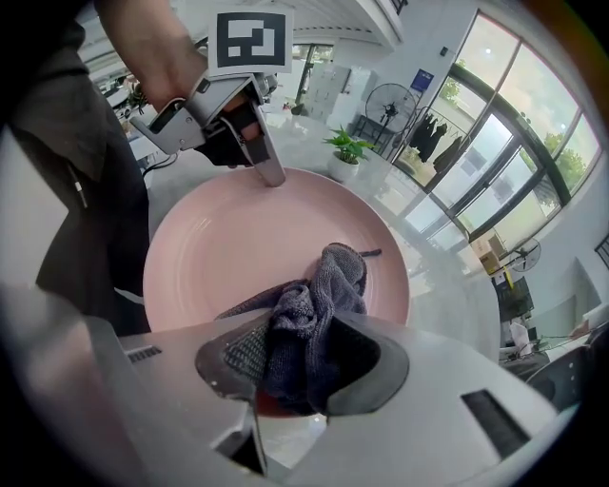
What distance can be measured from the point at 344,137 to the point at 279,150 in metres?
0.158

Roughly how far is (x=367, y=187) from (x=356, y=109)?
10.226 feet

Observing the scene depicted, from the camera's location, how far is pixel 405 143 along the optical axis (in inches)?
79.50

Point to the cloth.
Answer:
(313, 313)

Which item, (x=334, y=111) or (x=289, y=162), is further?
(x=334, y=111)

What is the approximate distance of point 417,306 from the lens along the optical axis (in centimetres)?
16.8

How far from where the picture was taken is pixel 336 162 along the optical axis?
9.48 inches

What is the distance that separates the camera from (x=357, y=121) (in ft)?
7.638

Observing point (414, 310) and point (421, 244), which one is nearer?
point (414, 310)

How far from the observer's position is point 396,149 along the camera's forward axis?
2231 mm

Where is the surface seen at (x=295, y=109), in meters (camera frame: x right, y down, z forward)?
(-0.200, -2.989, 2.628)

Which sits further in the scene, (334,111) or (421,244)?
(334,111)

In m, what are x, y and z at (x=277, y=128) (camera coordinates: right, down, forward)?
(-0.089, -0.368, 0.403)

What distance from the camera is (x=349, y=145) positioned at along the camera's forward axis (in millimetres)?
211

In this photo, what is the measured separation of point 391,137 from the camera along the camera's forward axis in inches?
84.70

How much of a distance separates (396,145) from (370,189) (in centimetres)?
274.0

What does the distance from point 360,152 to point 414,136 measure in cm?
306.4

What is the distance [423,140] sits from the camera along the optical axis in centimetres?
180.6
